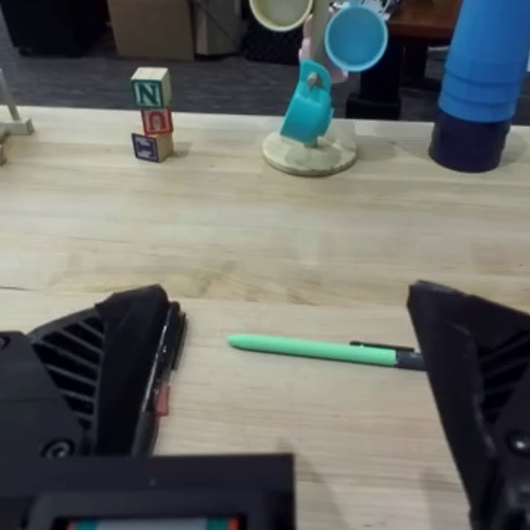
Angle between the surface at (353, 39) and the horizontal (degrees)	84
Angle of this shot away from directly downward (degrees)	49
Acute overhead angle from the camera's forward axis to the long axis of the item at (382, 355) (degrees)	80
